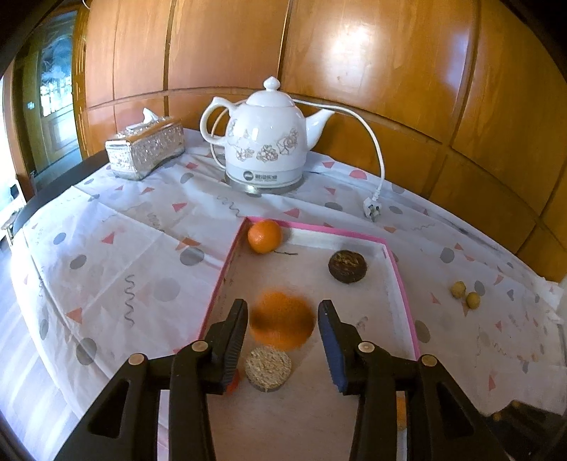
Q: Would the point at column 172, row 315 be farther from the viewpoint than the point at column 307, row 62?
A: No
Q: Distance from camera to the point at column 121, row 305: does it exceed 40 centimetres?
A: No
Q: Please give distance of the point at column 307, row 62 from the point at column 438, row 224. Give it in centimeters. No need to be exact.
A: ~44 centimetres
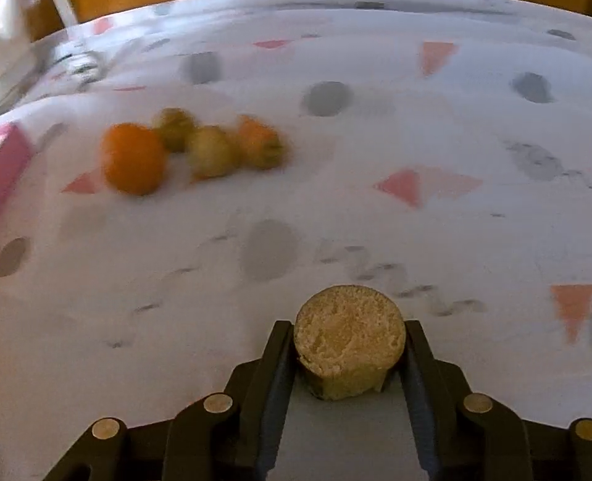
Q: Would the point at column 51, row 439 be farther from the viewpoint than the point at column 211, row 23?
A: No
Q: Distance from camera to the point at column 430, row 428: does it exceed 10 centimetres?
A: No
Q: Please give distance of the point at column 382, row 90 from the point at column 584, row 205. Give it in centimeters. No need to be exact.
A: ~14 centimetres
